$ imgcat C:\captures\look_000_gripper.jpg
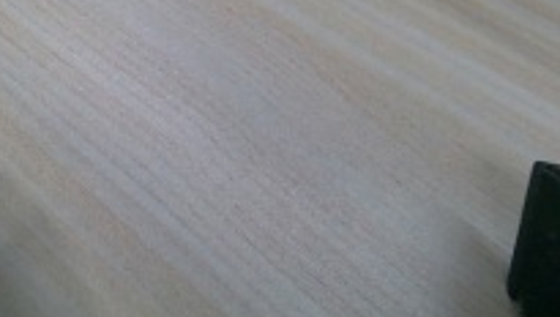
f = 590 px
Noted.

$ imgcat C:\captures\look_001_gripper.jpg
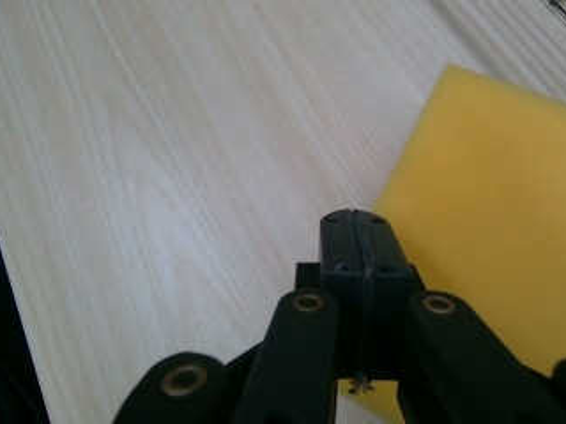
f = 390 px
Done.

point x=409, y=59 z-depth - 6.2 inches
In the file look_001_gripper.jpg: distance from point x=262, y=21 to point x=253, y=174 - 2.9 inches
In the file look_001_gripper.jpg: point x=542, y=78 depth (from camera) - 5.6 inches
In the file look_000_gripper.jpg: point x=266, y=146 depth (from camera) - 4.4 inches
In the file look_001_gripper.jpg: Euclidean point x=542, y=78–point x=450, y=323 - 5.1 inches
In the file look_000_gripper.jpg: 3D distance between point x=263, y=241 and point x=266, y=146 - 0.7 inches
